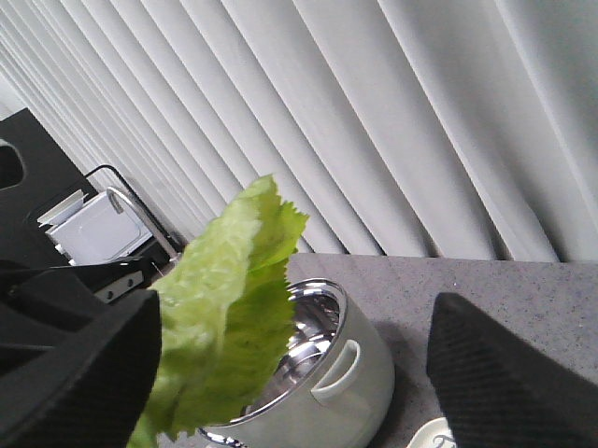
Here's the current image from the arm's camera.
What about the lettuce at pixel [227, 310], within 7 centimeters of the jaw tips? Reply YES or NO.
YES
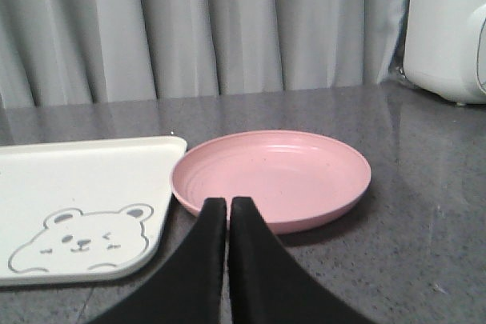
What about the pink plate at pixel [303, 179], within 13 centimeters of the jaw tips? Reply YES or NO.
NO
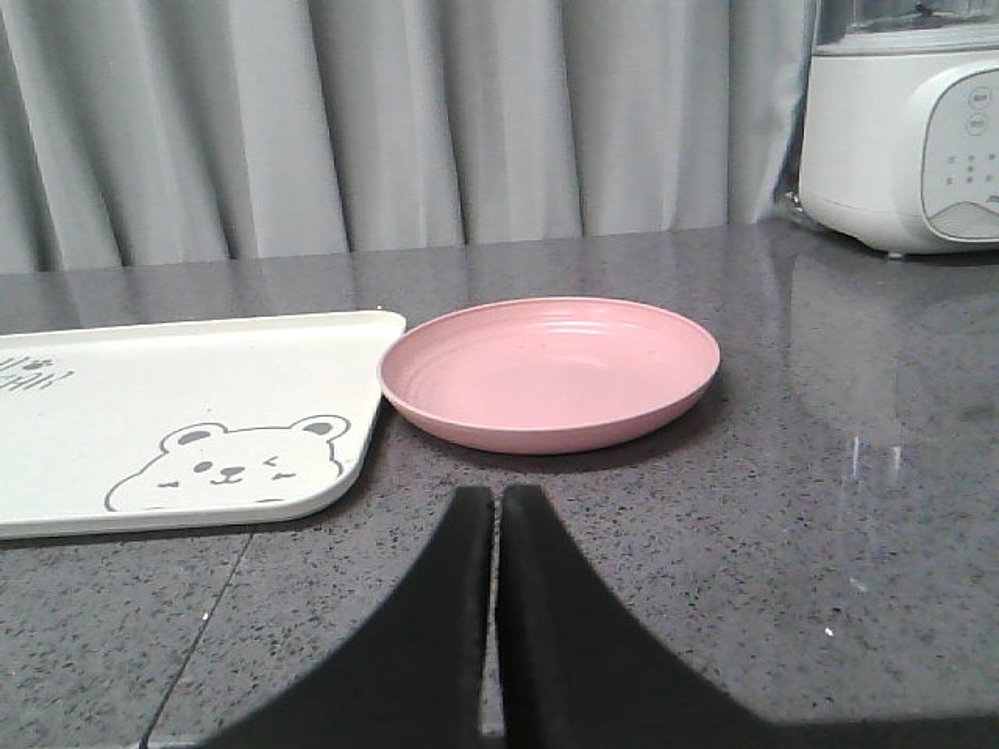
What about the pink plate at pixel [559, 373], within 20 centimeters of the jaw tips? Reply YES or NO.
NO
